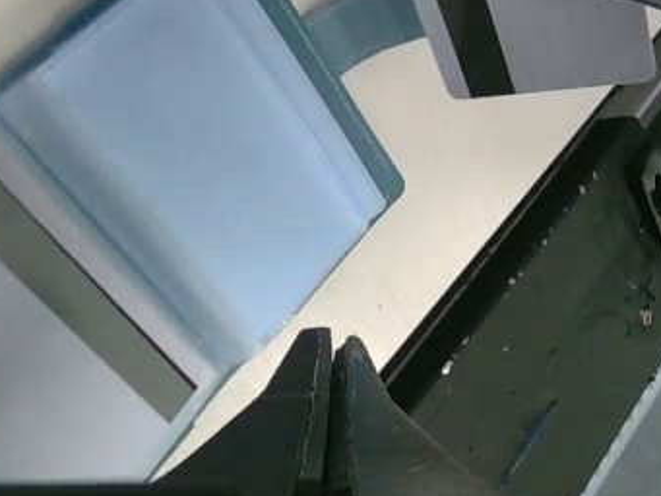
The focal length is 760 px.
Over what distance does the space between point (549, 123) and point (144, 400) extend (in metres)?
0.20

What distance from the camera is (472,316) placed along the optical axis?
29.3 centimetres

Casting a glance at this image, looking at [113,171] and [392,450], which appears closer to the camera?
[392,450]

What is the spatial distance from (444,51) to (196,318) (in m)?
0.10

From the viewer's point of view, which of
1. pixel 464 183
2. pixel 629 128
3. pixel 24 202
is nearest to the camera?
pixel 24 202

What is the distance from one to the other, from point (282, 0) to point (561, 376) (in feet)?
0.66

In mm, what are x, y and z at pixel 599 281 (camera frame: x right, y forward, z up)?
(119, 335, -15)

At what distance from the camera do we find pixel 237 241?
0.21 meters

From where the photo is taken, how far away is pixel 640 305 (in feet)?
1.16

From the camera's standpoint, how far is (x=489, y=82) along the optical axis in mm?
196

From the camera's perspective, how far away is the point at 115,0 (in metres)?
0.18

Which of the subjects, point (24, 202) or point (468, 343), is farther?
point (468, 343)

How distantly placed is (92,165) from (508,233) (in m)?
0.18

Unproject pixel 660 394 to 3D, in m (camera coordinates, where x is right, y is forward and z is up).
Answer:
(0.167, 0.382, -0.074)

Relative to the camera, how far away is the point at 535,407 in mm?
317

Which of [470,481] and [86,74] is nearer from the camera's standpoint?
[470,481]

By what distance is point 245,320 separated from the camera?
0.21 metres

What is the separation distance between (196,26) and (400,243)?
0.343 feet

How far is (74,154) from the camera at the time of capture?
180 millimetres

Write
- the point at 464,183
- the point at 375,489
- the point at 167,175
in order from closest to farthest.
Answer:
the point at 375,489
the point at 167,175
the point at 464,183

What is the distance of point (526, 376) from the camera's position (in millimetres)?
312

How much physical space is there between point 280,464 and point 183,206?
0.409 feet

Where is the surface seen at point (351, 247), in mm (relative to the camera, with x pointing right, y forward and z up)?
(7, 237, 0)
